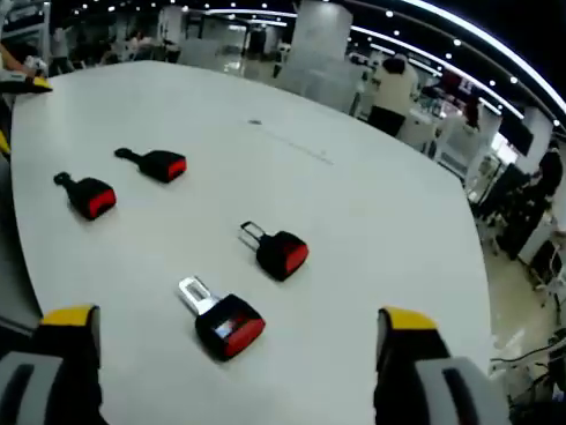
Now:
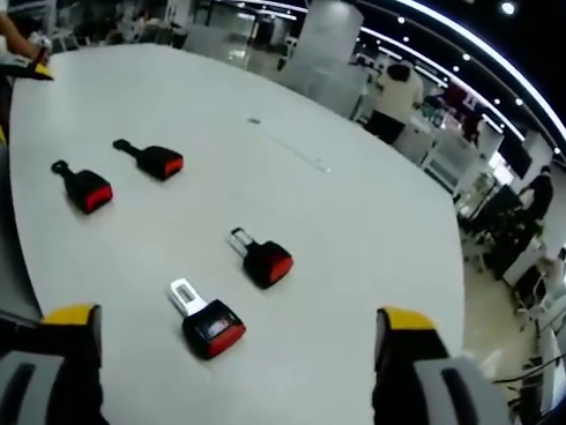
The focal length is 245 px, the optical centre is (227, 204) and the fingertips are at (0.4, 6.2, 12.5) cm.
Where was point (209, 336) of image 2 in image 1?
[225, 334]
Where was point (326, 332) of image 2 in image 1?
[348, 320]
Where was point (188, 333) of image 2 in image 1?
[202, 332]
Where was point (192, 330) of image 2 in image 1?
[206, 329]
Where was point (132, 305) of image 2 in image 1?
[140, 306]
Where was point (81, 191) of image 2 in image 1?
[84, 198]
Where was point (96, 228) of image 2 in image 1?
[100, 233]
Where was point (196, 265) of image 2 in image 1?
[207, 262]
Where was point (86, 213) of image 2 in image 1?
[89, 219]
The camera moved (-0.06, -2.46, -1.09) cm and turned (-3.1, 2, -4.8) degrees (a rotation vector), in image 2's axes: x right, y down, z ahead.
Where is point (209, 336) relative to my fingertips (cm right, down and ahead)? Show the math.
Same point in image 1: (225, 334)
Lens distortion: too large to triangulate
Estimated depth: about 19.8 cm
Right of the camera: about -1.7 cm
Down from the camera: about 11.9 cm
From the fingertips = (right, down, depth) - fingertips = (-1.7, 11.9, 19.8) - (0.4, 6.2, 12.5) = (-2.1, 5.7, 7.3) cm
Between the fingers? no
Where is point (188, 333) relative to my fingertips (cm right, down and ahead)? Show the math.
Same point in image 1: (202, 332)
Lens distortion: too large to triangulate
Estimated depth: about 20.4 cm
Right of the camera: about -3.6 cm
Down from the camera: about 12.0 cm
From the fingertips = (right, down, depth) - fingertips = (-3.6, 12.0, 20.4) - (0.4, 6.2, 12.5) = (-4.0, 5.8, 7.9) cm
Between the fingers? no
